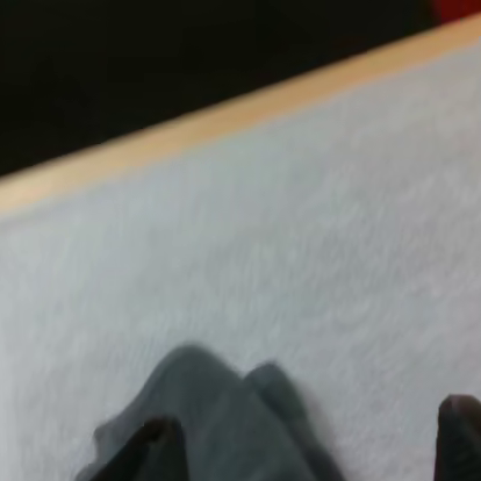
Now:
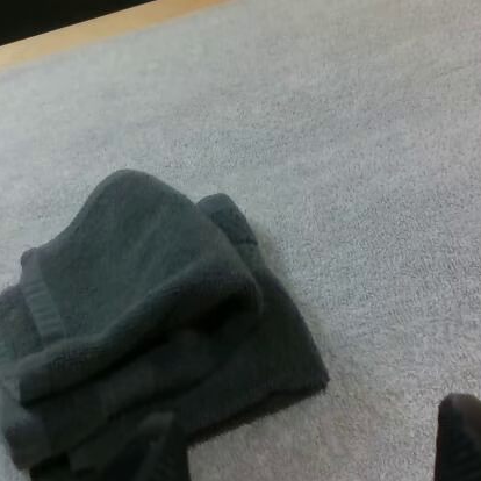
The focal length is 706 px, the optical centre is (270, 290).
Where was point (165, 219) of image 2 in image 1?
[226, 409]
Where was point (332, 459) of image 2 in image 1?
out of view
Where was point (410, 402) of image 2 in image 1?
out of view
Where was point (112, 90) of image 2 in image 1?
[154, 227]
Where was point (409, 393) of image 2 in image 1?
out of view
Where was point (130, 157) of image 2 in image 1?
[179, 305]
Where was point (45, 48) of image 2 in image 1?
[85, 176]
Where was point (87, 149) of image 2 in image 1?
[138, 295]
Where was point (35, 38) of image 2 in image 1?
[74, 164]
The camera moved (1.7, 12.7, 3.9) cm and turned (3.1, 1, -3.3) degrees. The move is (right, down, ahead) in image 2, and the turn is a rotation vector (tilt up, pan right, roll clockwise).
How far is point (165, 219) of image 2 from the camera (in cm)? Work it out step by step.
Same point in image 1: (226, 409)
Lens distortion: small
Without the rotation = (226, 409) rotated by (-3.1, -1, 3.3) degrees = (205, 446)
Shift in y = 446 - 219 = 227 px
Pixels from centre = 446 - 290 = 156 px
Depth = (focal length × move down - pixels from centre × move ahead) / shift = (706 × 12.7 - 156 × 3.9) / 227 = (8966.2 - 608.4) / 227 = 8357.8 / 227 = 36.8 cm
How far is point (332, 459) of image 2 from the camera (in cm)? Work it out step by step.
Same point in image 1: out of view, so can't triangulate
Depth by eye ≈ 31.7 cm
